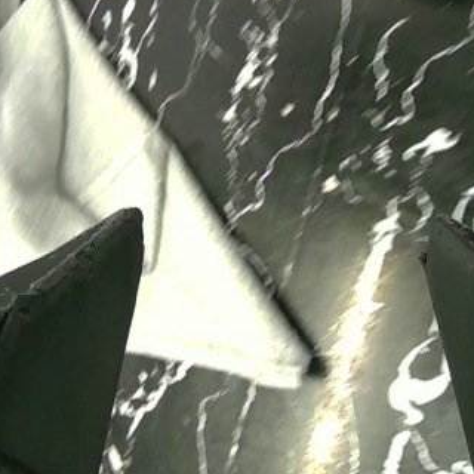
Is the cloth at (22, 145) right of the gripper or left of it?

Left!

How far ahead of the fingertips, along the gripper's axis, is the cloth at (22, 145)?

Estimated 6.9 in.

